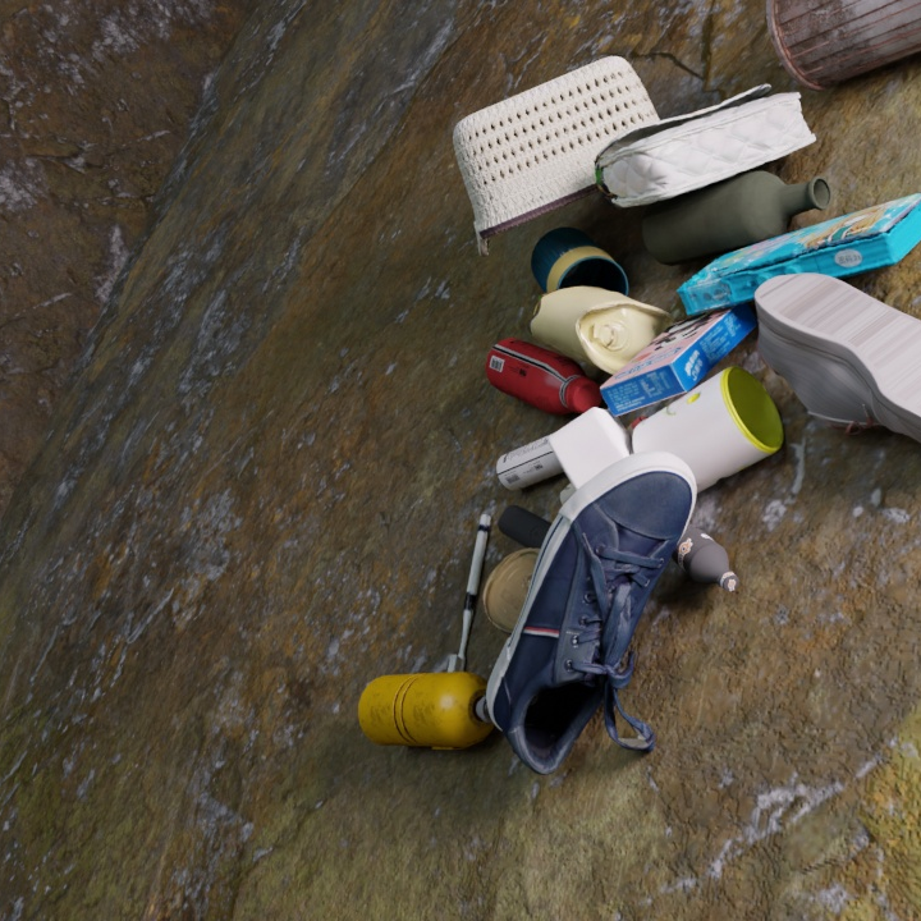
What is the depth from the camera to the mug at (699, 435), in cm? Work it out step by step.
Edges: (634, 453), (755, 377)
True size across the view ~ 12.4 cm
Apparent size = sqrt((755 - 634)**2 + (453 - 377)**2) = 143 px
Focal length ~ 1170 px
Distance from the camera = focal length * true size / apparent size = 1170 * 12.4 / 143 = 101.5 cm
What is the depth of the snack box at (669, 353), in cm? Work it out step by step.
Edges: (612, 415), (745, 303)
True size across the view ~ 15.9 cm
Apparent size = sqrt((745 - 612)**2 + (415 - 303)**2) = 174 px
Distance from the camera = focal length * true size / apparent size = 1170 * 15.9 / 174 = 106.9 cm
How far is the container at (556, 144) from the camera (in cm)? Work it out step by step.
Edges: (466, 192), (642, 83)
True size across the view ~ 22.7 cm
Apparent size = sqrt((642 - 466)**2 + (192 - 83)**2) = 207 px
Distance from the camera = focal length * true size / apparent size = 1170 * 22.7 / 207 = 128.3 cm
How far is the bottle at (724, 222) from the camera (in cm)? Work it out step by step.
Edges: (644, 243), (827, 182)
True size across the view ~ 19.0 cm
Apparent size = sqrt((827 - 644)**2 + (243 - 182)**2) = 193 px
Distance from the camera = focal length * true size / apparent size = 1170 * 19.0 / 193 = 115.2 cm
